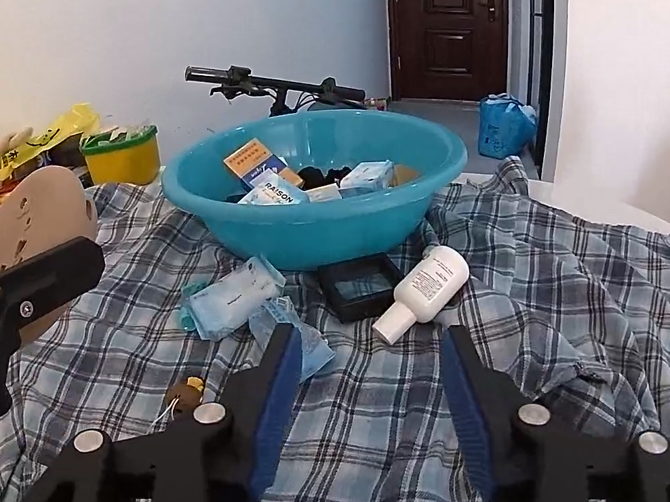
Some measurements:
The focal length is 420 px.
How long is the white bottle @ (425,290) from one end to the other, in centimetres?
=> Around 9.1 cm, longest side.
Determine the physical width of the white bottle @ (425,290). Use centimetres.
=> roughly 3.9 cm
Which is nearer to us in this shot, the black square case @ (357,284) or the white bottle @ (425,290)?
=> the white bottle
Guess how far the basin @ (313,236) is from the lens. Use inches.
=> The basin @ (313,236) sits about 14.2 in away.
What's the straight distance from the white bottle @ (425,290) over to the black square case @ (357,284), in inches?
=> 3.4 in
